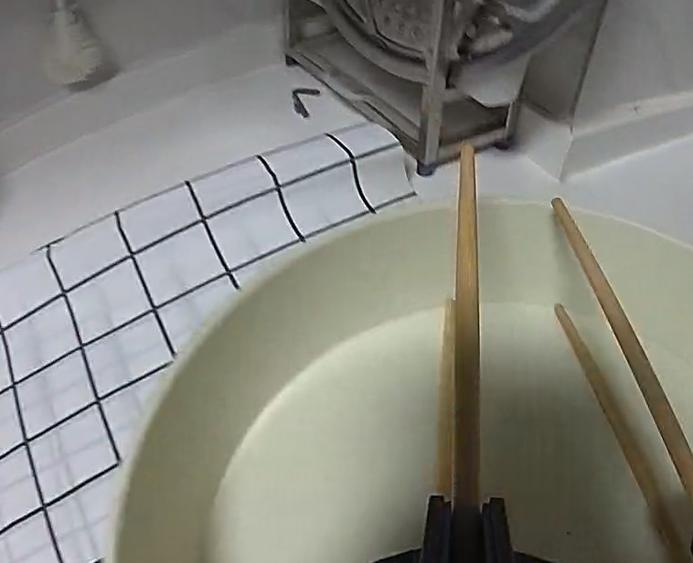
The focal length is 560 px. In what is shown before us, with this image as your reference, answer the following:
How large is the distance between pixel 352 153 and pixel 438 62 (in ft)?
0.25

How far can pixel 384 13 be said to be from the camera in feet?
1.17

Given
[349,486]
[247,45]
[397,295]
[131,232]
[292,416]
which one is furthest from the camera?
[247,45]

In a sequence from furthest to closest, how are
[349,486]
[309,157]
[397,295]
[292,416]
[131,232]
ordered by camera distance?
[309,157] > [131,232] > [397,295] > [292,416] > [349,486]

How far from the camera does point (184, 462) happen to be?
0.600 feet

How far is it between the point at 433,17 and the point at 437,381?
0.21 m

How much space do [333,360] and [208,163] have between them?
0.22 m

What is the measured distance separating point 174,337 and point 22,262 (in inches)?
4.55

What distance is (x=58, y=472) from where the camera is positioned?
9.43 inches

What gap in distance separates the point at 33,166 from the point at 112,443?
0.29 m

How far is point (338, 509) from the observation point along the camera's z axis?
20.0cm

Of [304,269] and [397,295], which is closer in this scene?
[304,269]

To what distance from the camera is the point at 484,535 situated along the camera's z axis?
9.7 cm

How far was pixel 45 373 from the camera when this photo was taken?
0.913 feet

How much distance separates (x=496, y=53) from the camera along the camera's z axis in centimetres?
29.0

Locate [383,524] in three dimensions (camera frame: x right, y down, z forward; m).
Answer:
(0.012, 0.090, 0.195)

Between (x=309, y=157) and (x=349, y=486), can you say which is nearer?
(x=349, y=486)

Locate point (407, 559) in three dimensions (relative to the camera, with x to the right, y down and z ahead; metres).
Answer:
(0.010, 0.050, 0.092)

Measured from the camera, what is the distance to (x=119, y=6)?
15.52 inches

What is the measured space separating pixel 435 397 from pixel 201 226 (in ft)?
0.58

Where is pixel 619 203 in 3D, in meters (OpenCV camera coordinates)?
(0.187, -0.060, 0.357)

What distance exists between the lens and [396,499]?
20.2 centimetres

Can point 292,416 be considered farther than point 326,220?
No
